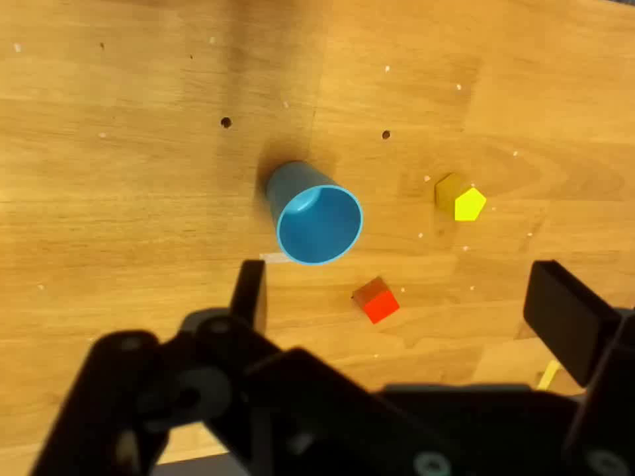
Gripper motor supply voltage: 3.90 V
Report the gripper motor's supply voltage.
3.90 V
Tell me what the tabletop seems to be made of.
Wood
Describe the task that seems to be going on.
The gripper seems to be getting ready to pick up one of the small objects on the table.
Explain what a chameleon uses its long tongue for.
A chameleon shoots out its long, sticky tongue to catch insects.
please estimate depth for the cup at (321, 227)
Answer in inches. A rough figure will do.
19
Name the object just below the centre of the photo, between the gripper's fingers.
A small red block
